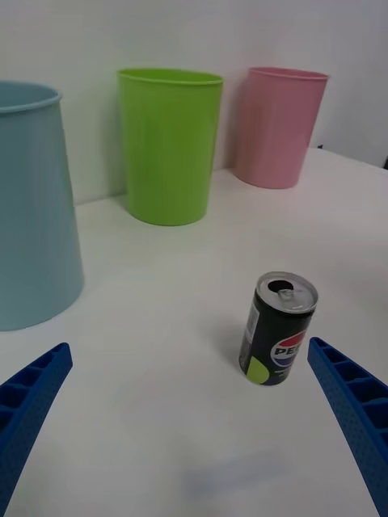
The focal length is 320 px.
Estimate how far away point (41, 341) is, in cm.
33.8
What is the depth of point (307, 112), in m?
0.62
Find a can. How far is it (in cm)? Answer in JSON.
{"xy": [277, 329], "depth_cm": 26.3}
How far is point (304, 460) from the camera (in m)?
0.25
